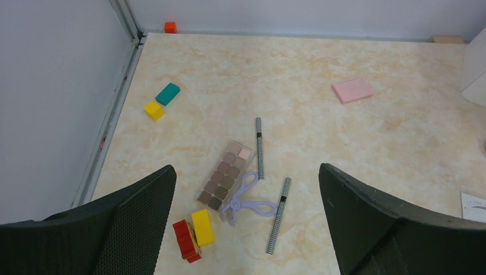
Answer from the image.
Looking at the gripper, is the purple lash curler off to its left or its right?
Left
Are my fingertips within 600 millimeters of the eyeshadow palette? Reply YES or NO.
YES
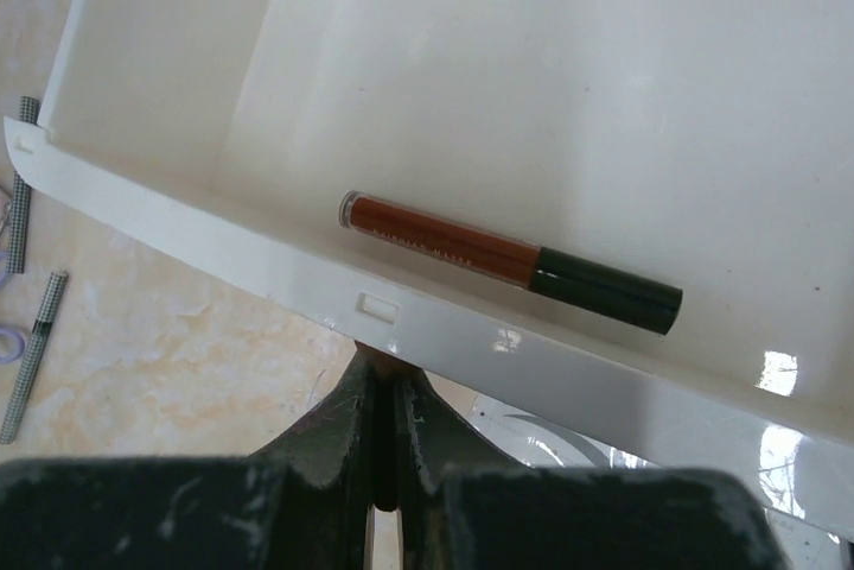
Looking at the gripper, is the houndstooth pencil @ (57,279) off to its left or its right?
Left
